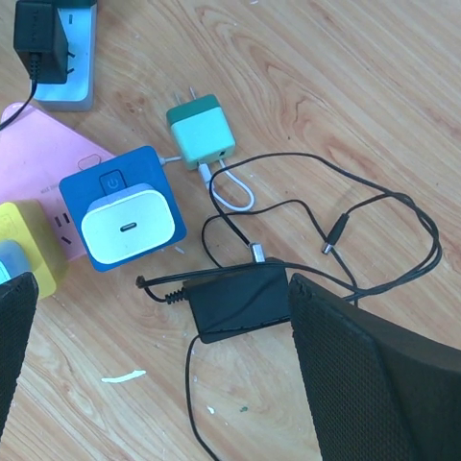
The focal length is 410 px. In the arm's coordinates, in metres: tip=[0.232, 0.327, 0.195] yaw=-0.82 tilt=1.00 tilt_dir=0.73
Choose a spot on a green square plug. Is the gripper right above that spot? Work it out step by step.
Green square plug: pixel (197, 119)
Spot straight below the gripper: (164, 283)
Gap right in the image ≈ 0.024 m
Gap up in the image ≈ 0.121 m
Image right, in the arm's axes = (cos(yaw), sin(yaw)) = (cos(-0.82), sin(-0.82)) = (0.682, -0.731)
Image up, in the arm's axes = (-sin(yaw), cos(yaw)) = (0.731, 0.682)
Move = gap right * image right + gap up * image up = 0.024 * (0.682, -0.731) + 0.121 * (0.731, 0.682) = (0.105, 0.065) m
Target = tip + move = (0.232, 0.327) + (0.105, 0.065) = (0.337, 0.392) m
Length of the move = sqrt(0.105^2 + 0.065^2) = 0.123 m
Lined up (within 0.02 m)? 0.123 >= 0.02, so no
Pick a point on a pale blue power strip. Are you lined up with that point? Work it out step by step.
Pale blue power strip: pixel (66, 96)
Spot straight below the gripper: (164, 283)
Gap right in the image ≈ -0.074 m
Gap up in the image ≈ 0.139 m
Image right, in the arm's axes = (cos(yaw), sin(yaw)) = (cos(-0.82), sin(-0.82)) = (0.682, -0.731)
Image up, in the arm's axes = (-sin(yaw), cos(yaw)) = (0.731, 0.682)
Move = gap right * image right + gap up * image up = -0.074 * (0.682, -0.731) + 0.139 * (0.731, 0.682) = (0.051, 0.149) m
Target = tip + move = (0.232, 0.327) + (0.051, 0.149) = (0.283, 0.476) m
Length of the move = sqrt(0.051^2 + 0.149^2) = 0.157 m
Lined up (within 0.02 m)? 0.157 >= 0.02, so no
